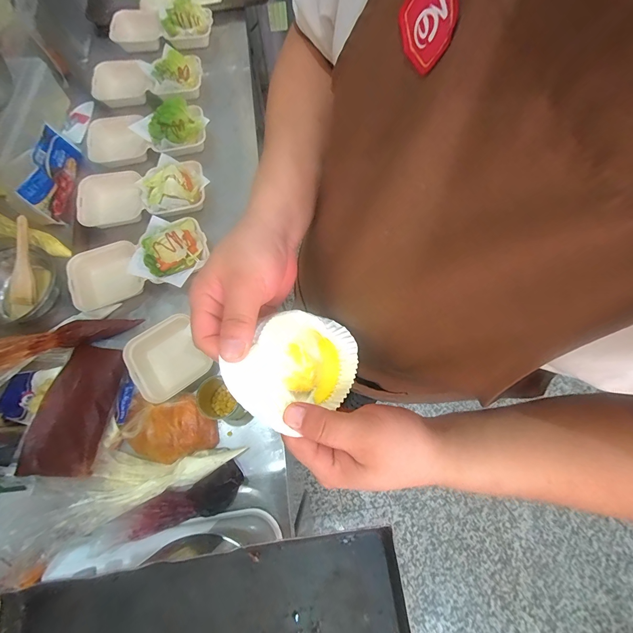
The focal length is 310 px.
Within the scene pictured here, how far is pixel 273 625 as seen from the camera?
0.320 meters

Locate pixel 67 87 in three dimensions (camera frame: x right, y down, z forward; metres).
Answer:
(-0.771, -0.708, 0.966)

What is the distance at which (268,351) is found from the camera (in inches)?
9.97

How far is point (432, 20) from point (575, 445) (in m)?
0.312

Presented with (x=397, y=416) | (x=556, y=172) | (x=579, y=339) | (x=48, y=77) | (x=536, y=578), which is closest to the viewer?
(x=556, y=172)

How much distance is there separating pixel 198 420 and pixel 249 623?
32.8 centimetres

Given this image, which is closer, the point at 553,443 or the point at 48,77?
the point at 553,443

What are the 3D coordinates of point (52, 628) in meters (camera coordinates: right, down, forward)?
(-0.270, 0.320, 0.319)

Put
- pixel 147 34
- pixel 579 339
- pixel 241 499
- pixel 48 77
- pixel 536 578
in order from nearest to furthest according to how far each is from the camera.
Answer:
pixel 579 339
pixel 241 499
pixel 48 77
pixel 147 34
pixel 536 578

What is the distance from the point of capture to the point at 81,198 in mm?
773

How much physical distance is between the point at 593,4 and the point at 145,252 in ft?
2.528

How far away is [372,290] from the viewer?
27.0cm

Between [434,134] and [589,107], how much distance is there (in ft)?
0.241

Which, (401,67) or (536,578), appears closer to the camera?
(401,67)

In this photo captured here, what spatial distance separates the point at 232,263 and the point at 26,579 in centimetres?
68.9

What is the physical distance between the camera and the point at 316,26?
283mm

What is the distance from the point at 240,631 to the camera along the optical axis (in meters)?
0.320

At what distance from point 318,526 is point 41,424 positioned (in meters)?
1.071

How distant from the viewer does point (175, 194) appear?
2.462ft

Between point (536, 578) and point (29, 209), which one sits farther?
point (536, 578)

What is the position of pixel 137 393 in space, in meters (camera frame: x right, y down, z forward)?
(-0.365, 0.157, 0.637)

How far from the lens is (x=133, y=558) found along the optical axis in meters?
0.529

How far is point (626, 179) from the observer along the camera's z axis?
0.138 meters
